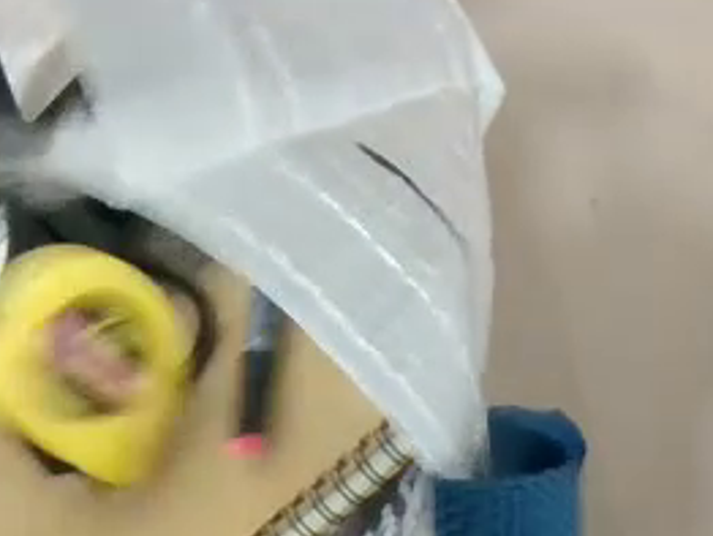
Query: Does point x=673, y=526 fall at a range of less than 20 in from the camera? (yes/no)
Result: yes
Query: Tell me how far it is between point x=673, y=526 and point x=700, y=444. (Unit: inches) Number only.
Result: 1.3
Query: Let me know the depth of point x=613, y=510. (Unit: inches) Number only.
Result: 13.9
